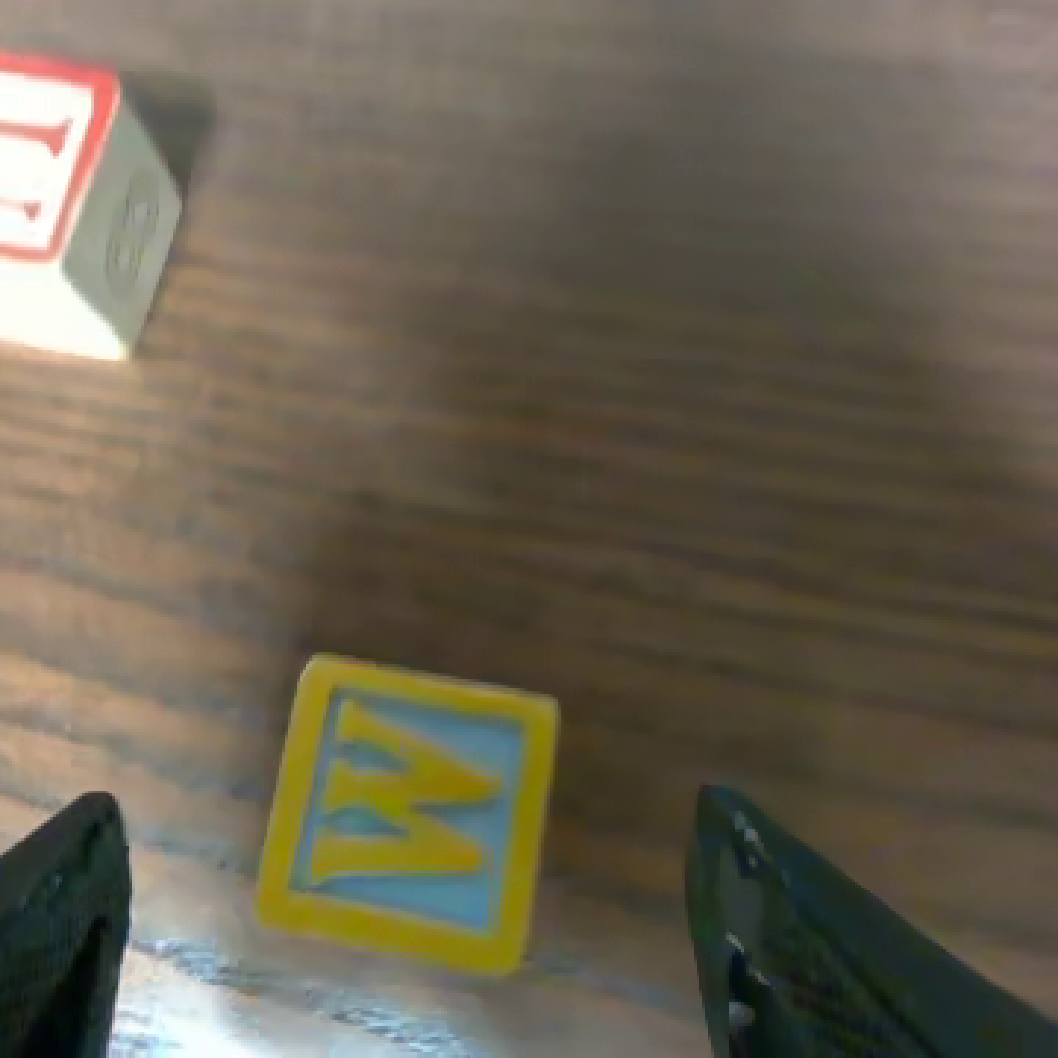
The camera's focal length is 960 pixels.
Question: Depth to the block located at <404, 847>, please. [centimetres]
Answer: 10.3 cm

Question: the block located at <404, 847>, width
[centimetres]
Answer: 2.9 cm

